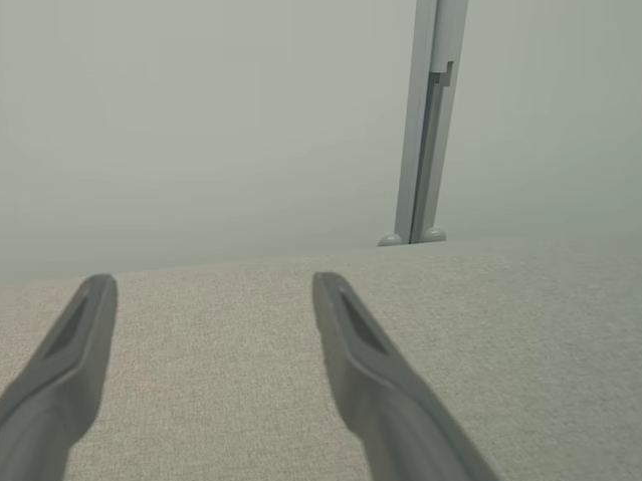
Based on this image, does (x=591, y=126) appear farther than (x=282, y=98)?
Yes

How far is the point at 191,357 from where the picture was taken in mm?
332

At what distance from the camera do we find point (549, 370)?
0.337 m

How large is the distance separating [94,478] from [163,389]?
0.238 feet

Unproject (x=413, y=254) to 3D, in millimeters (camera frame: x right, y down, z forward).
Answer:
(87, 14, 499)

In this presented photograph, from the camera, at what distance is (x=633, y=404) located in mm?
317

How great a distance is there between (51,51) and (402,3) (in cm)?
47.6

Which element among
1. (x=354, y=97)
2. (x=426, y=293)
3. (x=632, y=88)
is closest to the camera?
(x=426, y=293)

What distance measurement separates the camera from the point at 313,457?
10.37 inches

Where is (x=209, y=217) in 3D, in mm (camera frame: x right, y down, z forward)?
(-170, -36, 739)

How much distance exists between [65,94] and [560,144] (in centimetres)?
75.6

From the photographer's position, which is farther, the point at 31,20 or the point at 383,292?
the point at 31,20

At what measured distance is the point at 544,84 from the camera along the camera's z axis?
0.811 metres

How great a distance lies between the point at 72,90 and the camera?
2.001 ft

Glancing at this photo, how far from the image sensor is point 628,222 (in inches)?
37.29

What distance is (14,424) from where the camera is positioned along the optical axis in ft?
0.205

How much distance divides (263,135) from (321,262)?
313mm

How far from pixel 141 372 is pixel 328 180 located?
51.0 centimetres

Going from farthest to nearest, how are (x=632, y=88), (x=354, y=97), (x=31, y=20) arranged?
(x=632, y=88)
(x=354, y=97)
(x=31, y=20)

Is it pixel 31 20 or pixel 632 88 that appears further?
pixel 632 88

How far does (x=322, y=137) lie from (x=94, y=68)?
0.334 metres

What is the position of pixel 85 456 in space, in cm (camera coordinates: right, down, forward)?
(-13.0, 12.2, 25.1)

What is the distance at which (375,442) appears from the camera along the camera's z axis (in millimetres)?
78
